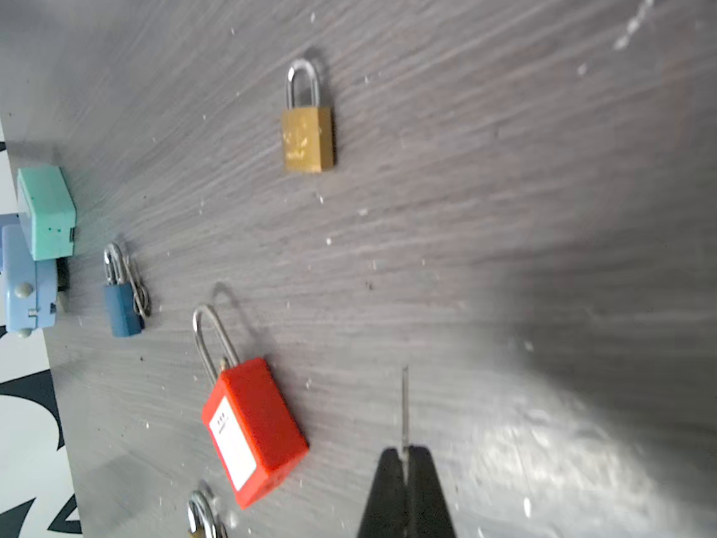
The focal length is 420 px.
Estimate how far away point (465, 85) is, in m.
0.110
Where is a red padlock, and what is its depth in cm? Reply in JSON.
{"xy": [262, 447], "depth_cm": 16.8}
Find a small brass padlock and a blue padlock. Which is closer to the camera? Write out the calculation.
Small brass padlock: pixel (304, 121), depth ≈ 14.2 cm
Blue padlock: pixel (127, 299), depth ≈ 29.2 cm
Compare the depths: 14.2 < 29.2
Closer to the camera: small brass padlock
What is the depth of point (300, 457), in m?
0.177
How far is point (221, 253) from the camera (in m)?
0.210
